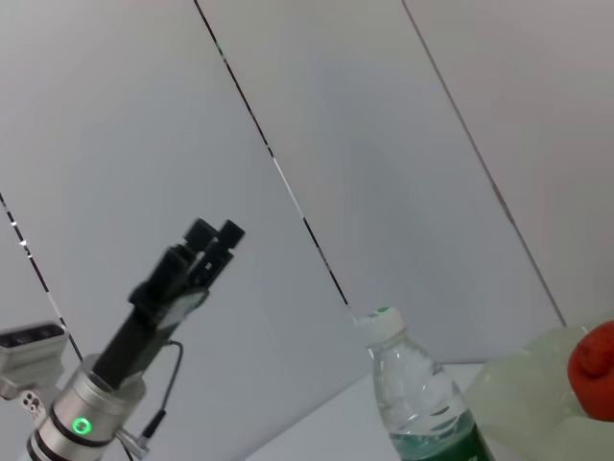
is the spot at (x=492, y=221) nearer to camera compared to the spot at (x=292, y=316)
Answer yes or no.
yes

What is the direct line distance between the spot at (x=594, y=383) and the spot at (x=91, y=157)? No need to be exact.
74 centimeters

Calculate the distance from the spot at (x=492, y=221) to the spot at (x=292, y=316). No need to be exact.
40 centimeters

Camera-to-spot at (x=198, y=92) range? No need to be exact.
97 centimeters

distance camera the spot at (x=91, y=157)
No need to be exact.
89 centimeters

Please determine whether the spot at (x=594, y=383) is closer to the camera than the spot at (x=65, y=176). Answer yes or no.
yes

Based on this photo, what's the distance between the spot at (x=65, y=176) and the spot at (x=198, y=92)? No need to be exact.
25 centimeters

